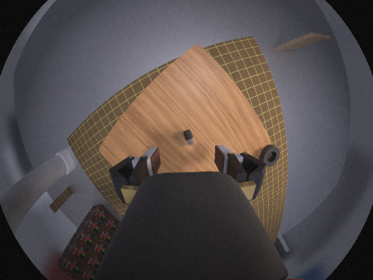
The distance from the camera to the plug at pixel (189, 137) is 10 inches.
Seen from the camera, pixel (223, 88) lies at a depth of 9 inches.
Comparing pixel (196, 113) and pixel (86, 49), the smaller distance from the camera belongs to pixel (196, 113).
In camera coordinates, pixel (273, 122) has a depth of 10 inches.
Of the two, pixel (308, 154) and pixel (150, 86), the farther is pixel (308, 154).
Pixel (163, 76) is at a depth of 9 inches.
